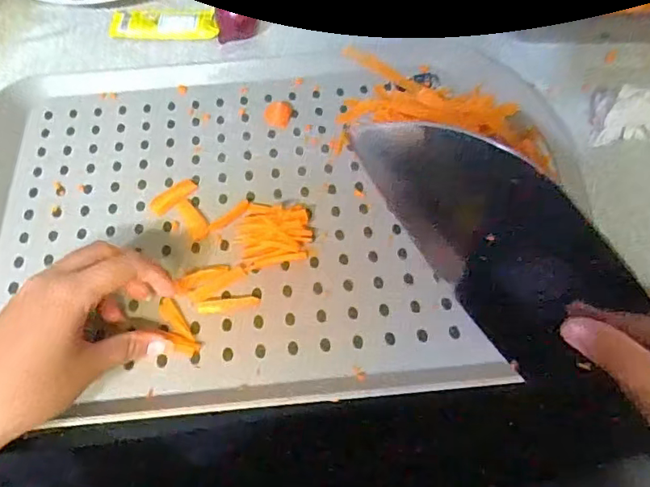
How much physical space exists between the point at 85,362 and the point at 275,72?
29.5cm

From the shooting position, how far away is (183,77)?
0.46m

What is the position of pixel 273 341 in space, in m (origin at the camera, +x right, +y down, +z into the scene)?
(-0.034, 0.064, 0.345)

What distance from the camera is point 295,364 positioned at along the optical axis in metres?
0.34

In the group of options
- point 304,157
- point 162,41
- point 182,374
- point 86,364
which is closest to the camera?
point 86,364

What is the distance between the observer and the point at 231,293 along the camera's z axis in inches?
14.19

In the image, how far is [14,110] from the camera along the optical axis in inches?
16.83

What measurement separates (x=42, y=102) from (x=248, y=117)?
0.18 m

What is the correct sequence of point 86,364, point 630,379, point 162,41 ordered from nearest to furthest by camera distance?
point 630,379 → point 86,364 → point 162,41

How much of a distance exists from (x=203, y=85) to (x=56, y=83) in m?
0.13

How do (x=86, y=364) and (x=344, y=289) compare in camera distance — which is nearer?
(x=86, y=364)

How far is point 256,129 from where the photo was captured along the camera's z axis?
1.432 ft

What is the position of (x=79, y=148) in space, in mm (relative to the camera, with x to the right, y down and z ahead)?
(-201, -78, 421)

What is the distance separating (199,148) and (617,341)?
0.32 metres

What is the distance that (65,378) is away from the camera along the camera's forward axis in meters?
0.28

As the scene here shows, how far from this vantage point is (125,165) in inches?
16.33

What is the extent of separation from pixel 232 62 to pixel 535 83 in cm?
26.7

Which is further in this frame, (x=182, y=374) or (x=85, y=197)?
(x=85, y=197)

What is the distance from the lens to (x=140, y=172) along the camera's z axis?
16.19 inches

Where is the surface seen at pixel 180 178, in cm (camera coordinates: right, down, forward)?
(-11.3, -5.1, 40.8)

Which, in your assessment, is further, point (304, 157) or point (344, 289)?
point (304, 157)

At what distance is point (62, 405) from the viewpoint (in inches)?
10.88

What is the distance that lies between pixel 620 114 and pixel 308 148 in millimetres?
241
